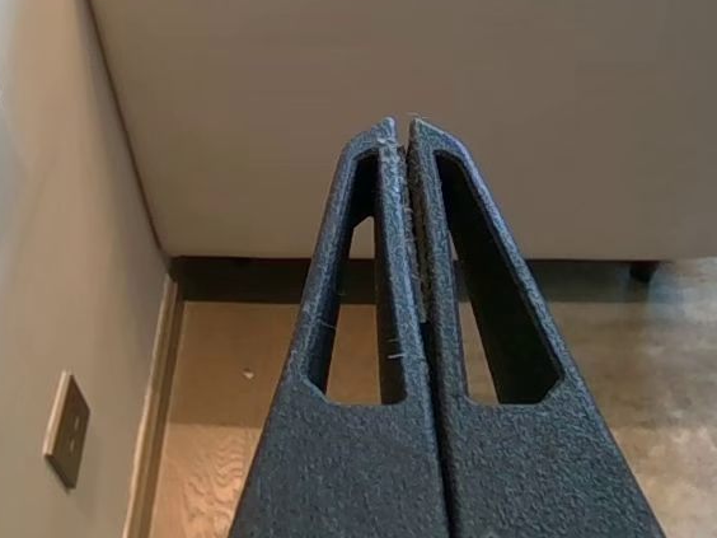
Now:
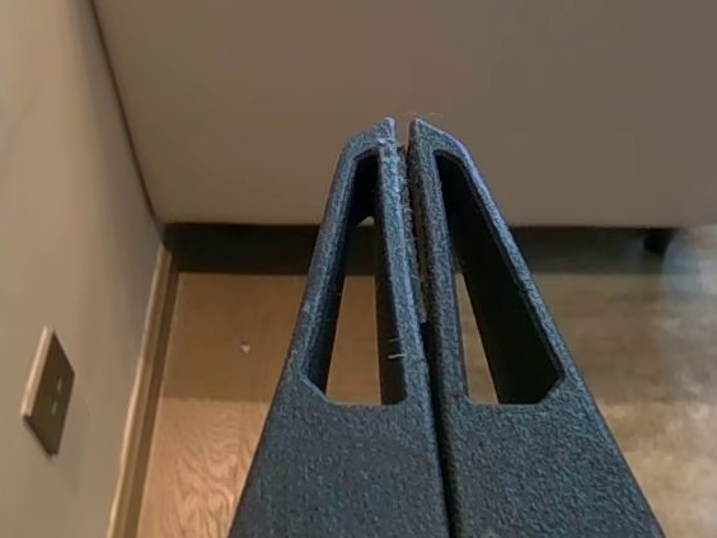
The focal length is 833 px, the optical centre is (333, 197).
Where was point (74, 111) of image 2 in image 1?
[89, 165]
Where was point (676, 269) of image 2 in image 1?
[661, 297]
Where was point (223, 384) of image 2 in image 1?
[227, 410]
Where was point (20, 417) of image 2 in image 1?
[42, 456]
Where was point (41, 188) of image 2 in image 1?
[60, 244]
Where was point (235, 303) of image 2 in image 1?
[238, 331]
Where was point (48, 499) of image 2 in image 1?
[67, 530]
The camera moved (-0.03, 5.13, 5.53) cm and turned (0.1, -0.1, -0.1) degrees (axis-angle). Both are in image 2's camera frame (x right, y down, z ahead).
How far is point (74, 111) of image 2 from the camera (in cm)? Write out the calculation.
Match in image 1: (89, 165)
Lens distortion: small
With the camera's turn undone = (89, 165) rotated by (-0.1, 0.1, 0.1) degrees = (91, 166)
Disparity in y = 166 - 111 = 55 px
Pixels from centre = 166 - 197 = -31 px
Depth = (focal length · move down - pixels from centre · move ahead) / disparity = (833 · 5.13 - (-31) · 5.53) / 55 = (4273.29 - (-171.43)) / 55 = 4444.72 / 55 = 80.8 cm
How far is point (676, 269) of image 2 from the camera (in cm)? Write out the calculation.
Match in image 1: (661, 297)
Lens distortion: small
With the camera's turn undone = (661, 297) rotated by (-0.1, 0.1, 0.1) degrees = (663, 299)
Disparity in y = 299 - 269 = 30 px
Pixels from centre = 299 - 197 = 102 px
Depth = (focal length · move down - pixels from centre · move ahead) / disparity = (833 · 5.13 - 102 · 5.53) / 30 = (4273.29 - 564.06) / 30 = 3709.23 / 30 = 123.6 cm
